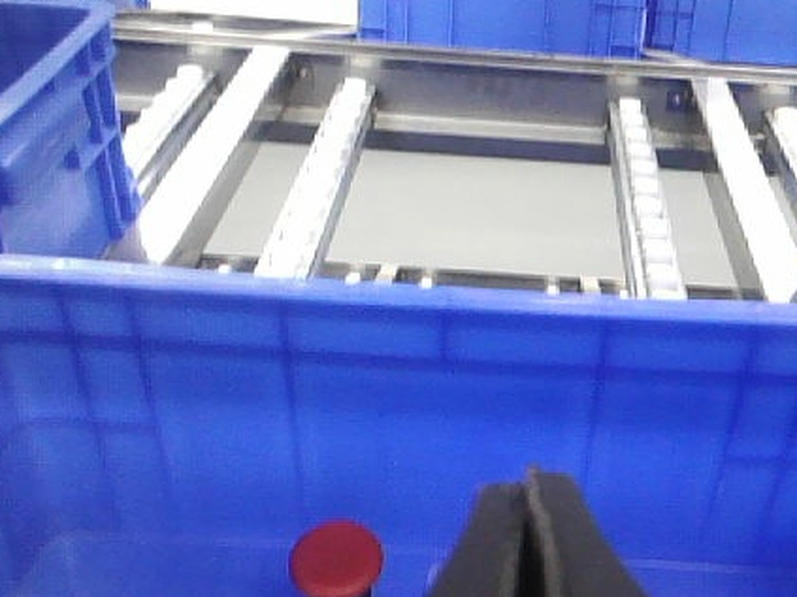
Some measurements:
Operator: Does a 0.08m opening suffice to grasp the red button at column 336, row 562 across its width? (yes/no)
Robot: Yes.
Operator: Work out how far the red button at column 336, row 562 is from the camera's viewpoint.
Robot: Estimated at 15.2in.
